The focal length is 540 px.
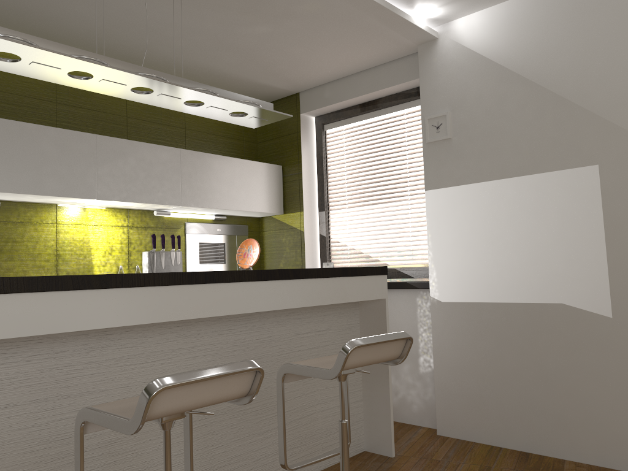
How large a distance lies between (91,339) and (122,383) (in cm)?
23

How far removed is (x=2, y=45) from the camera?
2.00m

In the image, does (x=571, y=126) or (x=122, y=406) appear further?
(x=571, y=126)

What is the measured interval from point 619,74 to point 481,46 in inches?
33.8

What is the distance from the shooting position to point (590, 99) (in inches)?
120

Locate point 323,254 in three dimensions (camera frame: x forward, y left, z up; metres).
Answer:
(4.70, -0.08, -0.17)

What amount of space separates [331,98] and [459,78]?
1214 mm

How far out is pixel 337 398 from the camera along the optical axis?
3205 mm

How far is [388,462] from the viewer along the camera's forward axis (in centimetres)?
314

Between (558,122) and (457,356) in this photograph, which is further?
(457,356)

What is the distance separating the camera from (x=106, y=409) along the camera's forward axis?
1570 mm

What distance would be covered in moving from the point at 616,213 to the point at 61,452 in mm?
2887

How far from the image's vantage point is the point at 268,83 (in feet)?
14.6

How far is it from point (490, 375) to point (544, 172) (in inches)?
50.6

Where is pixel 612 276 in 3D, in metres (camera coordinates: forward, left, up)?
(2.95, -1.62, -0.22)

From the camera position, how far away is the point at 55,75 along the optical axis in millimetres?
2312

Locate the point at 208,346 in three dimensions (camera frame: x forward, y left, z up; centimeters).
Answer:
(255, 50, -52)

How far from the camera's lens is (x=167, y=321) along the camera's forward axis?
240 centimetres

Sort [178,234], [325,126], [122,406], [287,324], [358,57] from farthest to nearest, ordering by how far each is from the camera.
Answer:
[325,126]
[178,234]
[358,57]
[287,324]
[122,406]

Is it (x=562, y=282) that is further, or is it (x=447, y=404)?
(x=447, y=404)

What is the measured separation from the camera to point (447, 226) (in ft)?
11.9

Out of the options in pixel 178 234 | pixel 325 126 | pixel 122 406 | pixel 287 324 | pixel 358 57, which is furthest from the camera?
pixel 325 126

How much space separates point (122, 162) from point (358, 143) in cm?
188
